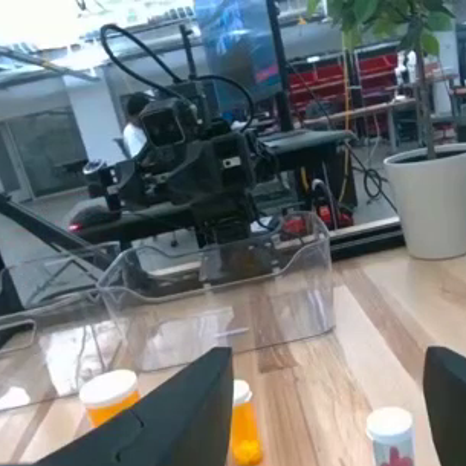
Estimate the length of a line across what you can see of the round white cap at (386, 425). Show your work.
True size: about 2.6 cm
Endpoints: (367, 425), (411, 425)
Size in pixels = 411 - 367 = 44 px
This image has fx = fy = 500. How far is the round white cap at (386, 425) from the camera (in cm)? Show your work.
Distance = focal length * true size / size in pixels = 500 * 2.6 / 44 = 29.5 cm
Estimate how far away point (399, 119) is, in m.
4.68
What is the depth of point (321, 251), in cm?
54.7
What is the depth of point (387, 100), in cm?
464.7
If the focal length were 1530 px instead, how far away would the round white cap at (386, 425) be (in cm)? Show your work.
Distance = focal length * true size / size in pixels = 1530 * 2.6 / 44 = 90.4 cm
